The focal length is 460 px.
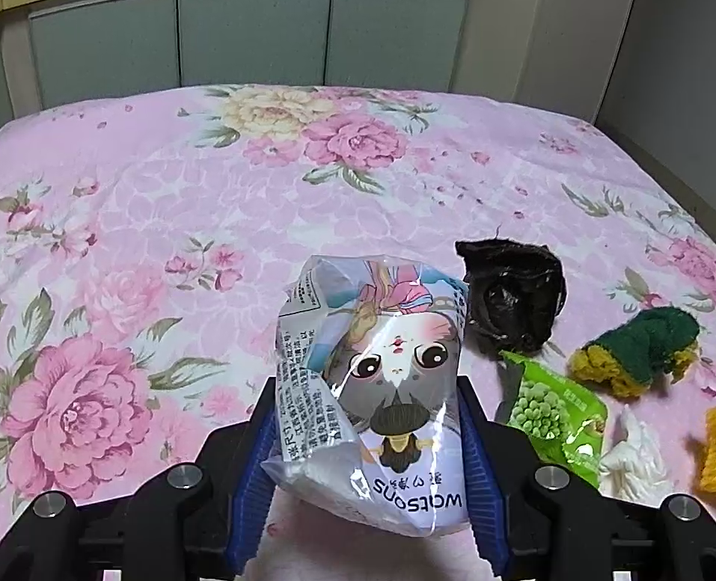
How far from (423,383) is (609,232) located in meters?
0.272

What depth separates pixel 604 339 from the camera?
0.200m

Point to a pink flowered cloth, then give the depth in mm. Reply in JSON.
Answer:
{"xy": [102, 246], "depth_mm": 236}

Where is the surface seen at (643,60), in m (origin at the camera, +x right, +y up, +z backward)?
(1.492, 1.196, -1.853)

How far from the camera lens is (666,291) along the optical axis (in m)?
0.265

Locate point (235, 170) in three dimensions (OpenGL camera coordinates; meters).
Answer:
(-0.084, 0.081, -0.300)

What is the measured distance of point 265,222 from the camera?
0.267 meters

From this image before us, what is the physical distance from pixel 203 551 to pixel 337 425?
0.041m

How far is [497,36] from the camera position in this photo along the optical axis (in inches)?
38.76

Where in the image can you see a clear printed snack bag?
(376, 380)

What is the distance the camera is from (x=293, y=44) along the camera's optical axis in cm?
100.5

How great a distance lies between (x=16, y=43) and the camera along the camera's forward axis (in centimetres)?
73.1

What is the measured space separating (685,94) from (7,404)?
253.3cm

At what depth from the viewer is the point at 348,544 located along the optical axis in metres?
0.148

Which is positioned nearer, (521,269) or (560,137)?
(521,269)

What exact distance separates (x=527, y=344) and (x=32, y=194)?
0.323m

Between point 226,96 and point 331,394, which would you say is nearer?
point 331,394

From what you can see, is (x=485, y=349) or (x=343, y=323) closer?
(x=343, y=323)

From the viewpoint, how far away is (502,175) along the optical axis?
1.116ft
